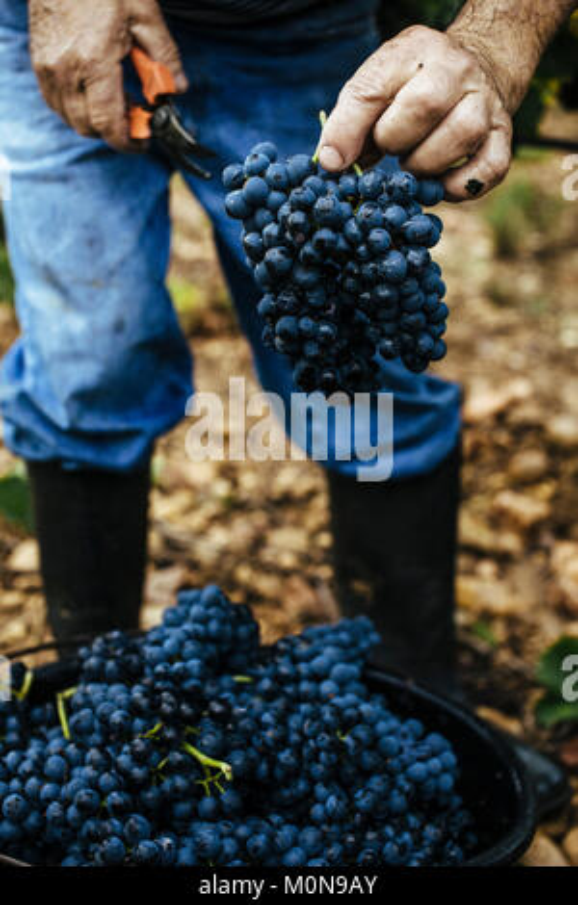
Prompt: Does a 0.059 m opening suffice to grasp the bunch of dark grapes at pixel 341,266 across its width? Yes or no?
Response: no

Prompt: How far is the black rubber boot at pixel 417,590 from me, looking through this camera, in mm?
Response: about 1323 mm

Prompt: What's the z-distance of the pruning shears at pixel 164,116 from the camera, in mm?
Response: about 1040 mm

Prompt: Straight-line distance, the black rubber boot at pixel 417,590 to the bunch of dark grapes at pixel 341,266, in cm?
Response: about 49.9 cm

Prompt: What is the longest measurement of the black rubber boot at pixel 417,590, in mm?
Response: about 354 mm

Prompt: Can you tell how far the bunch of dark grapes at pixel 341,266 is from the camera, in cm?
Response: about 88.9 cm

